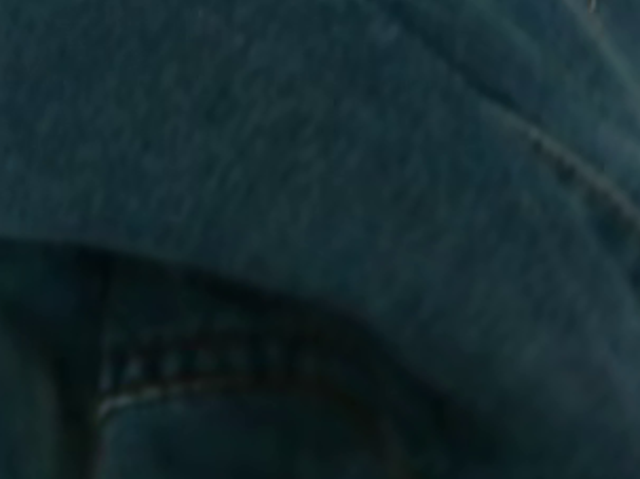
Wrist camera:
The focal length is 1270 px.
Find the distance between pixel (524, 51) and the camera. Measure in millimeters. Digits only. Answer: 167
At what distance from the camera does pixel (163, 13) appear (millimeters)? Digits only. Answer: 144
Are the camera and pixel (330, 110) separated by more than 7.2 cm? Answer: Yes.
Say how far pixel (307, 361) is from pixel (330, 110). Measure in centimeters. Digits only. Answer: 3.5
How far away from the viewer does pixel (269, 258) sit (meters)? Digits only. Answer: 0.141
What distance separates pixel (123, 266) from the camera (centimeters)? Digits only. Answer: 16.3
